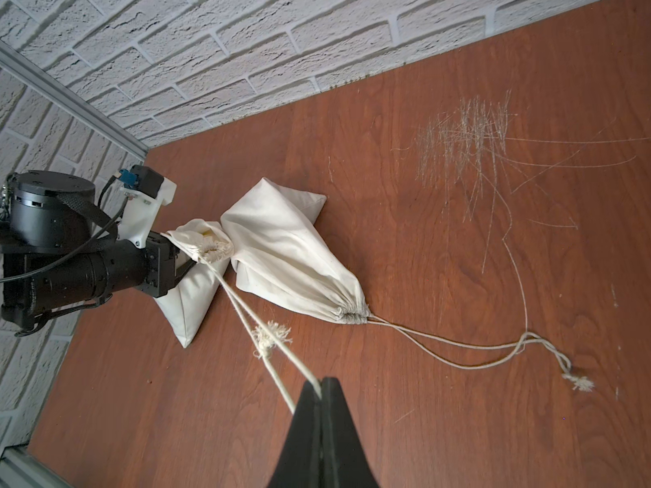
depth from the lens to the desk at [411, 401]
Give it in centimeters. Roughly 30.0 cm.
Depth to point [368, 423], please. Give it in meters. 0.310 m.
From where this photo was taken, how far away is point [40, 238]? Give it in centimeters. Looks like 23.8 cm.
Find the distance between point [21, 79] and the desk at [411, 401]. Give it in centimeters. Roughly 99.2 cm in a straight line.
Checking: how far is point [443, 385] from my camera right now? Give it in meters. Its depth is about 0.293 m.
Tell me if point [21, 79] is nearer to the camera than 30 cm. no
